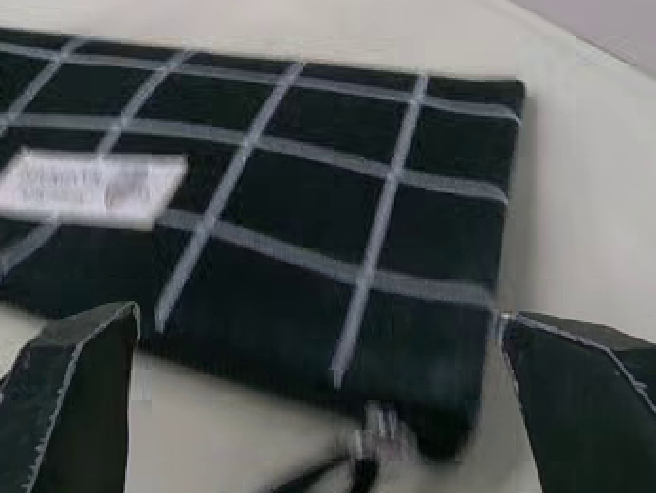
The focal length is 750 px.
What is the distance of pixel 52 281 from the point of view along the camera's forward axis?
0.188 m

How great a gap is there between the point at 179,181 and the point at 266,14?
0.350 feet

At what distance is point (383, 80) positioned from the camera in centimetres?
24.5

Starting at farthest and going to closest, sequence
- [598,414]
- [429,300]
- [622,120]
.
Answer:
1. [622,120]
2. [429,300]
3. [598,414]

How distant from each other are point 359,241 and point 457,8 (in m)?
0.137

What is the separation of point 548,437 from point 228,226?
0.118 metres

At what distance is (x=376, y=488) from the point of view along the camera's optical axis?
0.538ft

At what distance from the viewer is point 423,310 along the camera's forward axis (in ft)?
0.584

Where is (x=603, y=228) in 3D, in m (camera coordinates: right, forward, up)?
(0.078, 0.221, 0.005)

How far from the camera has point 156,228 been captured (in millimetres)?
196

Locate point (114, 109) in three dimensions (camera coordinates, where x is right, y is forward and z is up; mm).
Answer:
(-67, 230, 43)

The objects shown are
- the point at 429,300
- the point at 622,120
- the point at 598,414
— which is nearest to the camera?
the point at 598,414

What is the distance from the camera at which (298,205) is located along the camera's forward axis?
0.200 meters

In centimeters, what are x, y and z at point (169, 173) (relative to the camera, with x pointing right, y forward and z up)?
(-4.5, 20.9, 2.1)

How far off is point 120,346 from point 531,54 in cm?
22.1

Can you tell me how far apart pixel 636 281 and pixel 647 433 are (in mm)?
148

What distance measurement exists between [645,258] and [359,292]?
0.287 ft

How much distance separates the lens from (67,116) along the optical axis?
0.746ft

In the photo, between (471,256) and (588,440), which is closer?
(588,440)

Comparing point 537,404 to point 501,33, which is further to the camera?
point 501,33

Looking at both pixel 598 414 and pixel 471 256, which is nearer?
pixel 598 414

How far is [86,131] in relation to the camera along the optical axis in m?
0.222

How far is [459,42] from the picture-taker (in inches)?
10.84
